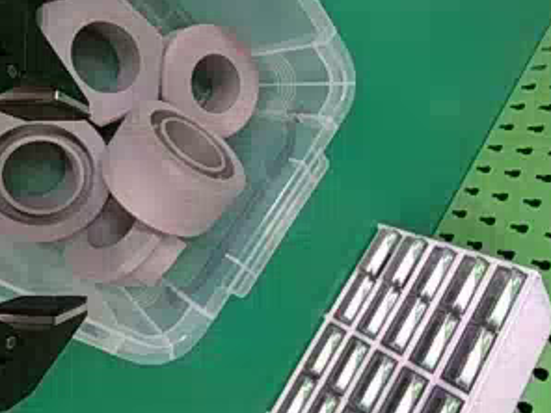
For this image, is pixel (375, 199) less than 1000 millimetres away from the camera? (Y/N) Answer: Y
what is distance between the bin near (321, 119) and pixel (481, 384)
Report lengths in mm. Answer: Approx. 336 millimetres
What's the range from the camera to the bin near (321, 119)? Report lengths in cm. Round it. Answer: Approx. 33 centimetres
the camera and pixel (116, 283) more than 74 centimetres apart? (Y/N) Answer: N
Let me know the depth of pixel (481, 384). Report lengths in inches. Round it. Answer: Approx. 17 inches
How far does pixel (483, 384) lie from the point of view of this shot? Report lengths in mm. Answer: Approx. 436 millimetres
